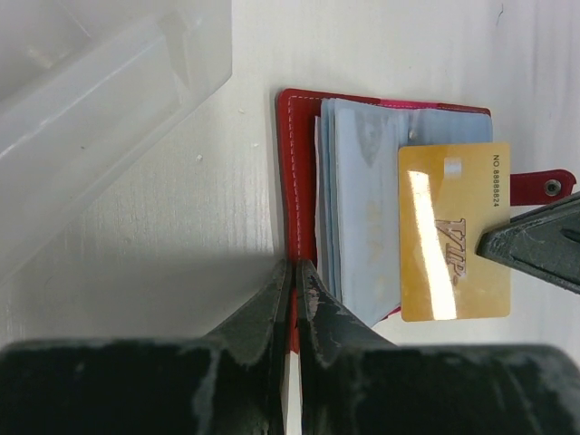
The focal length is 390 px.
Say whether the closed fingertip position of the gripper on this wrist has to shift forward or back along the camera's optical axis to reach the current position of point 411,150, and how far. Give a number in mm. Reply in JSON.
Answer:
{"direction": "forward", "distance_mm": 25}

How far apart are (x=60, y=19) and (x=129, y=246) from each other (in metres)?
0.062

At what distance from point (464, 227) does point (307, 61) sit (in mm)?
106

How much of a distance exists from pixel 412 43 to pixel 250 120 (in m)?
0.105

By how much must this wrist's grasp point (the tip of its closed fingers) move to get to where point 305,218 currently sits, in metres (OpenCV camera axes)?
(0.005, -0.019, 0.001)

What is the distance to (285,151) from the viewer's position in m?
0.144

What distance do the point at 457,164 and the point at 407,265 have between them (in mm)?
52

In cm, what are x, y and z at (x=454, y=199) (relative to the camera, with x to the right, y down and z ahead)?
(7.7, -0.8, 18.2)

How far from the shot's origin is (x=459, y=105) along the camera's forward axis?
216 millimetres

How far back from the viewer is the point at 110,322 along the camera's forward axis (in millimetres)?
113

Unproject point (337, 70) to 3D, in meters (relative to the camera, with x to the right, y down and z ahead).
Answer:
(0.020, -0.061, 0.161)

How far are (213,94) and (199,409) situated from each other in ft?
0.374

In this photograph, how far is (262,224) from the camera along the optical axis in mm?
143

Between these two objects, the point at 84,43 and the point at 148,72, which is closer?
the point at 148,72

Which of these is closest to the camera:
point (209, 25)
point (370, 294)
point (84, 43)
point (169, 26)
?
point (169, 26)

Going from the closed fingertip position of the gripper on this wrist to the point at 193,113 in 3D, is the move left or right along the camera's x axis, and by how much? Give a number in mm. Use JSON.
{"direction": "left", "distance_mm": 32}

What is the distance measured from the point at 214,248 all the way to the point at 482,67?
202mm

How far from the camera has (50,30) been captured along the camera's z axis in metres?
0.100

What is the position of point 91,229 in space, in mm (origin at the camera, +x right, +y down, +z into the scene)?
(-55, 3, 109)

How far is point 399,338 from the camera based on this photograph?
20.0 centimetres

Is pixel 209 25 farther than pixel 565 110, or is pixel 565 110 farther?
pixel 565 110

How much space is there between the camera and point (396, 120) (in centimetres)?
17.0

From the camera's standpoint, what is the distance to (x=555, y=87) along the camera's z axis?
0.305 meters

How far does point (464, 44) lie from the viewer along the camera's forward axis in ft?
0.720

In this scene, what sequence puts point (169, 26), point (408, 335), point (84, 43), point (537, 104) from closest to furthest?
point (169, 26) < point (84, 43) < point (408, 335) < point (537, 104)

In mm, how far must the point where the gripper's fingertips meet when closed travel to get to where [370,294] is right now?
37
